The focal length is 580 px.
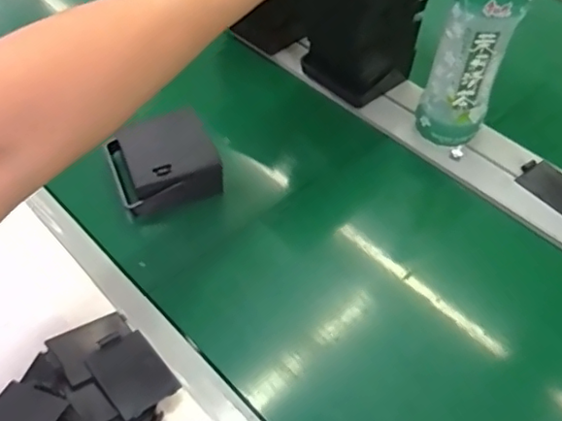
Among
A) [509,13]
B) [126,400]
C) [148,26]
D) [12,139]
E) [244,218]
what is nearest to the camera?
[12,139]

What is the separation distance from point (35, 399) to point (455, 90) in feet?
1.425

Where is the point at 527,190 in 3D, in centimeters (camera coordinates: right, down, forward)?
(23.5, -1.9, 56.4)

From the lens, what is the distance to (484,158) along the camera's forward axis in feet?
1.932

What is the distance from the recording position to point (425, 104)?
0.579 m

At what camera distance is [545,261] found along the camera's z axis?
2.074 ft

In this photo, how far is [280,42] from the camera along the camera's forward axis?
691 mm

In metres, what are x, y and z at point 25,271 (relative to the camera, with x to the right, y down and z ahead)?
(-0.205, 0.049, 0.457)

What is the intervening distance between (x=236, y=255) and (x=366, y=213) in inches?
10.53

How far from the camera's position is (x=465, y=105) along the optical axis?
0.555 meters

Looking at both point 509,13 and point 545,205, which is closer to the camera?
point 509,13

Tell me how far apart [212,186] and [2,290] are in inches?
8.11

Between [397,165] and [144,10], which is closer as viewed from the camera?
[144,10]

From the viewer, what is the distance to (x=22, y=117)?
299mm

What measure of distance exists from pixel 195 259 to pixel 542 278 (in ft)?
1.244

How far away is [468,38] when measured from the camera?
504 mm

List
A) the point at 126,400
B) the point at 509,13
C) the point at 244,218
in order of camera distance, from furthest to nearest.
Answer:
1. the point at 244,218
2. the point at 509,13
3. the point at 126,400

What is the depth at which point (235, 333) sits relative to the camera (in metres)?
0.504

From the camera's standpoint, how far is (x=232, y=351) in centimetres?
49.6

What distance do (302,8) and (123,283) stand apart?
1.256 ft

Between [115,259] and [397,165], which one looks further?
[397,165]

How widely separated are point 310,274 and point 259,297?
0.062m

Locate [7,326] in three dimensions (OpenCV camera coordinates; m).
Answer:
(-0.213, 0.090, 0.443)
